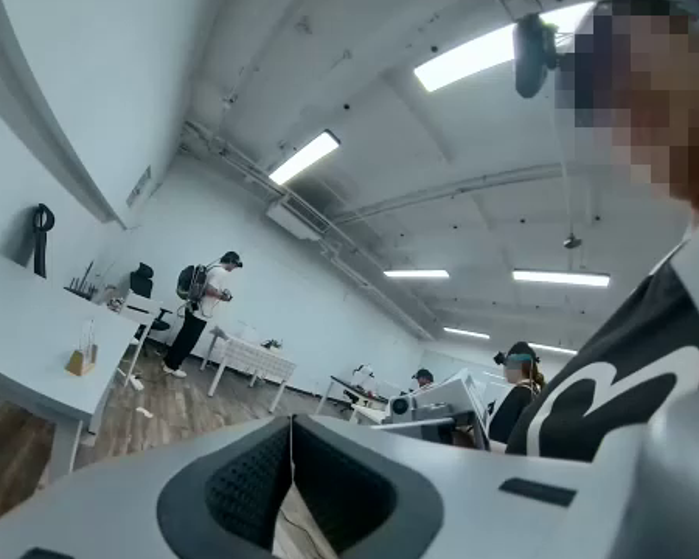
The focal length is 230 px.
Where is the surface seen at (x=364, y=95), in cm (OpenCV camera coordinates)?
(20.8, -167.6, 193.9)

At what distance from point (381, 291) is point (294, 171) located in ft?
11.310

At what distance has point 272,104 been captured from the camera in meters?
2.123

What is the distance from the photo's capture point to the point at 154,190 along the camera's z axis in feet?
8.090

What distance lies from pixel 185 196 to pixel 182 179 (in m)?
0.269

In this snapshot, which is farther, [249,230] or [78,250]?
[249,230]

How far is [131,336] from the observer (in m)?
0.692

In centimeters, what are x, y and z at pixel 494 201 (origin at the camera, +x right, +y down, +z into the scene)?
(181.4, -98.1, 280.4)

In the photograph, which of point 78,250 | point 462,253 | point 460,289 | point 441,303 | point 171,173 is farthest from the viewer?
point 441,303

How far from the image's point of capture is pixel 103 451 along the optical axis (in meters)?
0.566

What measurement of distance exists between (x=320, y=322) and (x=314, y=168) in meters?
2.723

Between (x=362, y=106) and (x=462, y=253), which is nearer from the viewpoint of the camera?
(x=362, y=106)

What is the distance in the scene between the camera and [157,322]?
230.3 cm

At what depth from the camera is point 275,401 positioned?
2546 millimetres

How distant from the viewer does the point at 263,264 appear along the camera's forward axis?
366.0cm

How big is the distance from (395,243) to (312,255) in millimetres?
1546

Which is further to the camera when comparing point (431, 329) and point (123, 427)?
point (431, 329)

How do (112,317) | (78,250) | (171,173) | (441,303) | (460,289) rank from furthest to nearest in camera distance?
(441,303) > (460,289) > (171,173) > (78,250) > (112,317)

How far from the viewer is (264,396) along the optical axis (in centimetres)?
300.8

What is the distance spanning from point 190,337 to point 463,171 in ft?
11.648

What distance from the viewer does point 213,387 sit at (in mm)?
2071

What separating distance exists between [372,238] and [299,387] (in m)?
3.184

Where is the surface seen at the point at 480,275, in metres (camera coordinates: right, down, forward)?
(2.566, -0.115, 4.535)
